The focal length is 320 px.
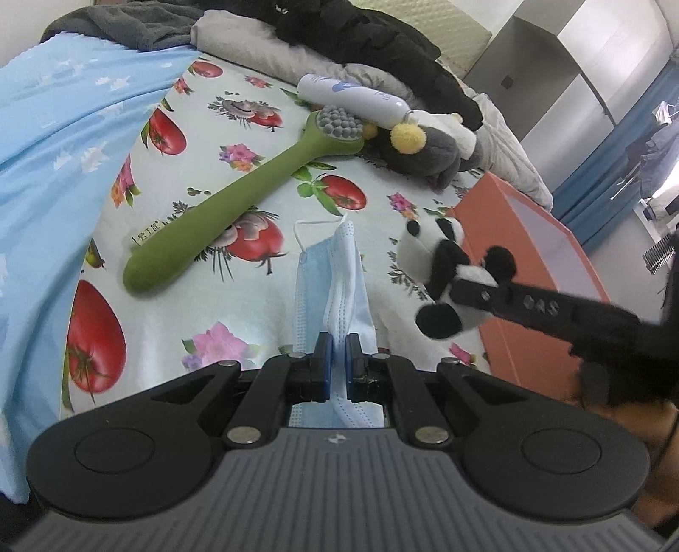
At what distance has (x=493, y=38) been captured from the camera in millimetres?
1596

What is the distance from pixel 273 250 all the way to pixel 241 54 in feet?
1.659

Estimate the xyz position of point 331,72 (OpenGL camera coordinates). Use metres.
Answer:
(-0.016, 0.431, -0.614)

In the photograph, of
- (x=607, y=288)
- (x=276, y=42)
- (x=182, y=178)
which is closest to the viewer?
(x=182, y=178)

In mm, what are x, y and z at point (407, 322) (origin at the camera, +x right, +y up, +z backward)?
(74, -61, -335)

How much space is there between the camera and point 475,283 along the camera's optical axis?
0.209 metres

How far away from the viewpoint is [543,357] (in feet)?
0.940

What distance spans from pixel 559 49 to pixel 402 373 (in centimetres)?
231.9

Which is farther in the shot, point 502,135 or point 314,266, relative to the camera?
point 502,135

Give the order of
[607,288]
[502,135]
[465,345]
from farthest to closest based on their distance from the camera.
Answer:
[607,288] > [502,135] > [465,345]

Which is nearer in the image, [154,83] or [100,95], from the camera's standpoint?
[100,95]

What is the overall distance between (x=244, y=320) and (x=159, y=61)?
525 mm

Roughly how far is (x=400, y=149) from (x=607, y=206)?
238.0cm

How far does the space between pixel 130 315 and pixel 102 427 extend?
0.173 metres

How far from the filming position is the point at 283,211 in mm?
352

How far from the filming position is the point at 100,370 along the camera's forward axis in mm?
150

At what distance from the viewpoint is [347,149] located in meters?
0.472

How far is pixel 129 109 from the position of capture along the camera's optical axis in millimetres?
314

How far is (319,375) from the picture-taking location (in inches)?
3.85

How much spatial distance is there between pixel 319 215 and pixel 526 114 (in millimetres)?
2200

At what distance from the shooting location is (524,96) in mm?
1783

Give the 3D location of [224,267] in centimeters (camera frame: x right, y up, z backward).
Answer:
(-10.0, -0.1, -26.8)
